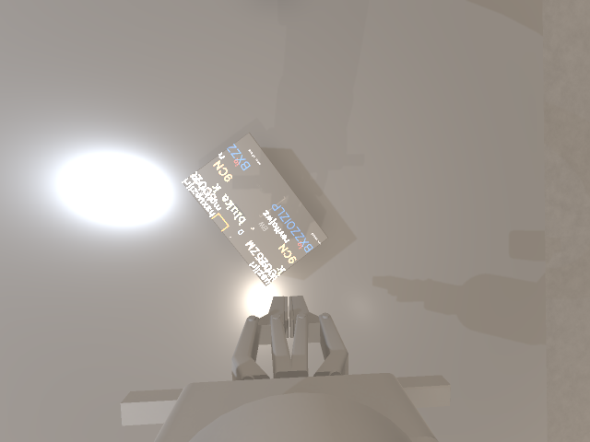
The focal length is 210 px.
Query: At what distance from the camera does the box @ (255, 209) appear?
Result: 24.1 cm
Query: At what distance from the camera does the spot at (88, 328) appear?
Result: 28.6 cm
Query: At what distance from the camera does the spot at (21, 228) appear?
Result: 27.3 cm
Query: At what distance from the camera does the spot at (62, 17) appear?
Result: 26.5 cm
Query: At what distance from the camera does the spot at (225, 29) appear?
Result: 28.1 cm
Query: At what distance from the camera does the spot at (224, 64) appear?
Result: 28.3 cm
